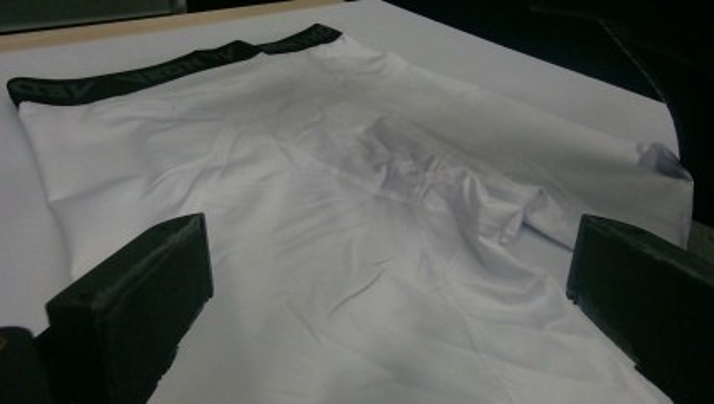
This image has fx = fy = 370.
At which pixel can you see the waistband, and how far away, in centimetres?

(169, 71), 31.4 centimetres

Point to the creased white fabric.

(335, 211)

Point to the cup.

No cup in this image

